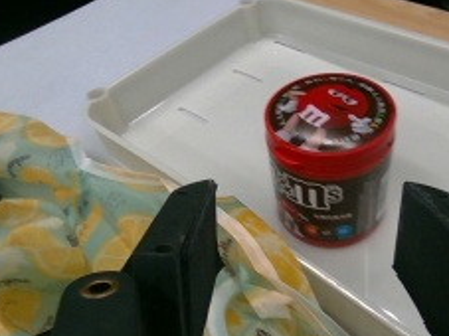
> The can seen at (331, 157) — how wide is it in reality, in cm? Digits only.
5.6
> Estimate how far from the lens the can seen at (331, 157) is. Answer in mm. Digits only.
191
